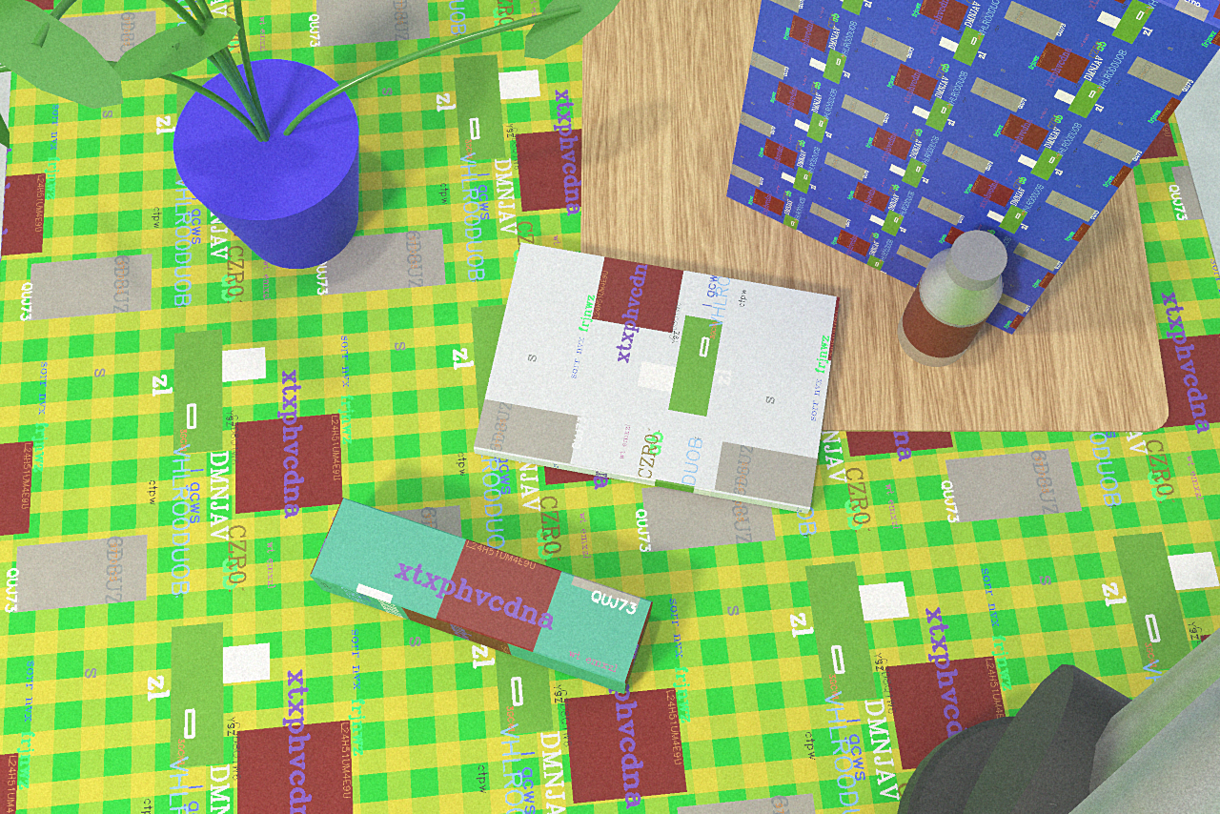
What's the distance to the box @ x=482, y=595 from the camera position?
[1] 741 mm [2] 1110 mm
1
Guess how far the bottle @ x=953, y=299 is from the lens.
[1] 480 mm [2] 750 mm [3] 1173 mm
2
Guess how far the book @ x=660, y=377 is from the lens.
[1] 812 mm [2] 387 mm
1
What depth does the camera see point x=861, y=204 at?
[1] 3175 mm [2] 1587 mm [3] 793 mm [4] 396 mm
3
